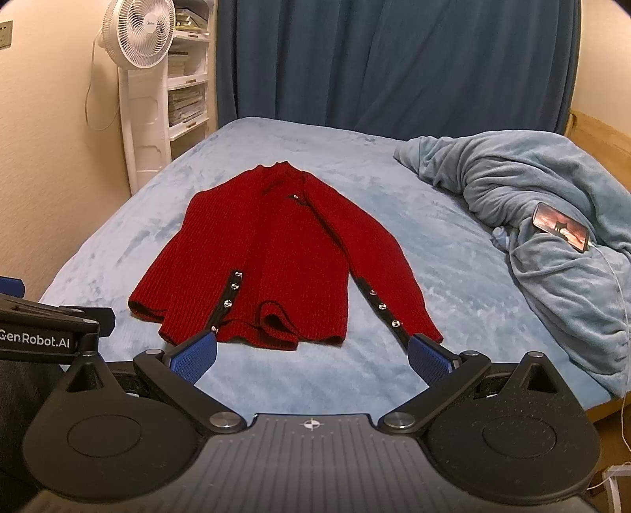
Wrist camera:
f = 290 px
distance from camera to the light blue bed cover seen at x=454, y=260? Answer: The light blue bed cover seen at x=454, y=260 is at a depth of 625 millimeters.
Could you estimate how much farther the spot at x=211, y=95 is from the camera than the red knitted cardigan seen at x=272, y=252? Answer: In this image, the spot at x=211, y=95 is behind the red knitted cardigan seen at x=272, y=252 by roughly 879 millimeters.
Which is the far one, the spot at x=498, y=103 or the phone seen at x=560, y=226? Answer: Between the phone seen at x=560, y=226 and the spot at x=498, y=103, the one that lies farther from the camera is the spot at x=498, y=103.
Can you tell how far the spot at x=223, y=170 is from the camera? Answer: The spot at x=223, y=170 is at a depth of 856 millimeters.
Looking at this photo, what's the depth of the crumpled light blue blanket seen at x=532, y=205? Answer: From the viewpoint of this photo, the crumpled light blue blanket seen at x=532, y=205 is 574 millimeters away.
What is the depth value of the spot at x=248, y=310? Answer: The z-distance from the camera to the spot at x=248, y=310 is 417 millimeters.
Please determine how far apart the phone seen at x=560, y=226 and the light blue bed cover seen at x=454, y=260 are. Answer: The Euclidean distance from the phone seen at x=560, y=226 to the light blue bed cover seen at x=454, y=260 measures 290 millimeters.
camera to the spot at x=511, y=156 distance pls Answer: The spot at x=511, y=156 has a depth from the camera of 660 millimeters.
